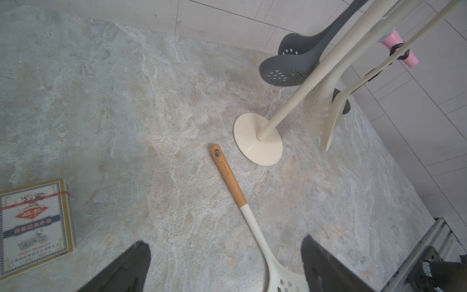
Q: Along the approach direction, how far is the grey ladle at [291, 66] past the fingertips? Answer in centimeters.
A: 23.2
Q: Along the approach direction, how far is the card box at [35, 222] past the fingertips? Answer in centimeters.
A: 7.0
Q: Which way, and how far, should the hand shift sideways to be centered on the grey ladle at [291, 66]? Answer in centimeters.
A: right: 10.3
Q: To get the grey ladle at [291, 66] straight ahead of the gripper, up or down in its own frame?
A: up
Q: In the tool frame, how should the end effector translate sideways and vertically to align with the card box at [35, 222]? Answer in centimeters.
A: left: 21.7 / down: 6.1
